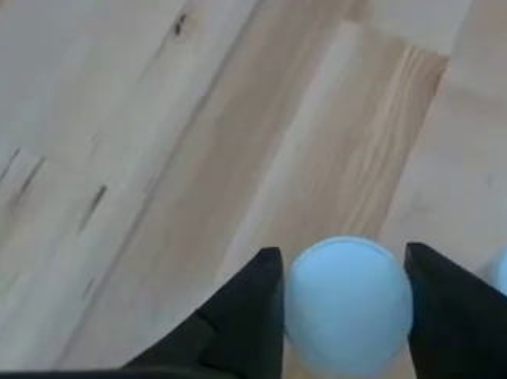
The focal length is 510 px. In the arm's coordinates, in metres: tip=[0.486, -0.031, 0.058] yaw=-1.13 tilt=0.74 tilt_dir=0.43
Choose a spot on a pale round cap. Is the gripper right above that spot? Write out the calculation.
Pale round cap: pixel (345, 294)
Spot straight below the gripper: (338, 271)
Offset right in the image ~ 0.001 m
Offset up in the image ~ -0.007 m
Image right, in the arm's axes = (cos(yaw), sin(yaw)) = (cos(-1.13), sin(-1.13)) = (0.427, -0.904)
Image up, in the arm's axes = (-sin(yaw), cos(yaw)) = (0.904, 0.427)
Move = offset right * image right + offset up * image up = 0.001 * (0.427, -0.904) + (-0.007) * (0.904, 0.427) = (-0.006, -0.004) m
Goal = tip + move = (0.486, -0.031) + (-0.006, -0.004) = (0.480, -0.035) m
Length of the move = sqrt((-0.006)**2 + (-0.004)**2) = 0.007 m
Lined up (within 0.02 m)? 0.007 < 0.02, so yes
